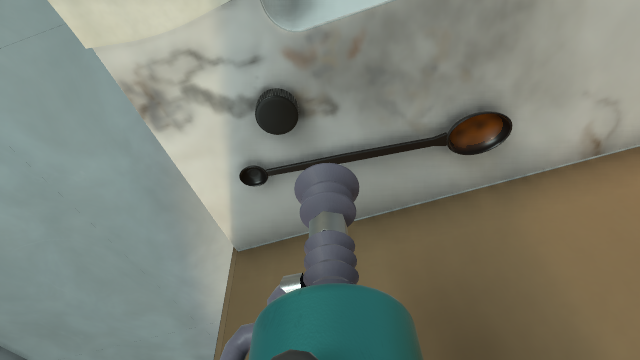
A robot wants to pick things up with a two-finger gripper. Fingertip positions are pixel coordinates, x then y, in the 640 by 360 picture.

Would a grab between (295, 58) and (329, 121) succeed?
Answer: No

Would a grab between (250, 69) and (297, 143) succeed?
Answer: Yes

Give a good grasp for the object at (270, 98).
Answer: [[241, 105], [313, 112]]

